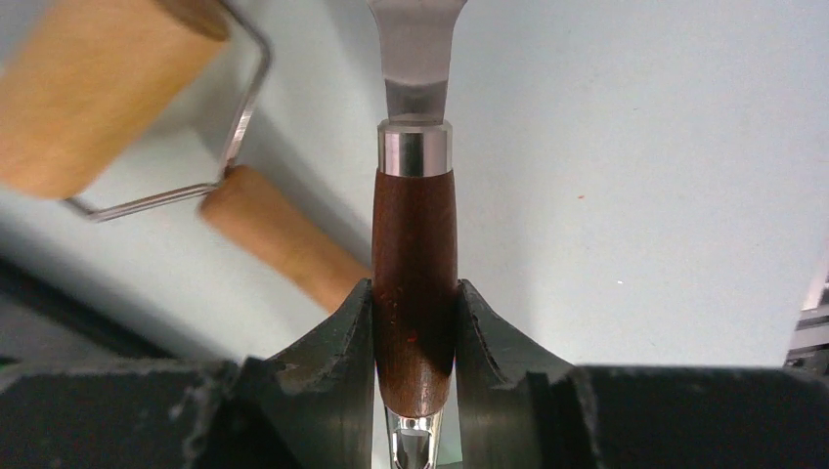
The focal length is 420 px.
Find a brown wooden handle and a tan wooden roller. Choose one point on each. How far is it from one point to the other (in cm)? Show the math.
Brown wooden handle: pixel (415, 225), depth ≈ 11.2 cm
Tan wooden roller: pixel (110, 56), depth ≈ 12.2 cm
Offset in the image plane ≈ 10.3 cm
Depth offset = 12.2 - 11.2 = 1.0 cm
Total distance = √(offset in the image plane² + depth offset²) = √(10.3² + 1.0²) = 10.3 cm
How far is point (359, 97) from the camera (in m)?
0.17
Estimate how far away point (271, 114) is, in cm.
17.3
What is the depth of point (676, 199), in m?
0.20
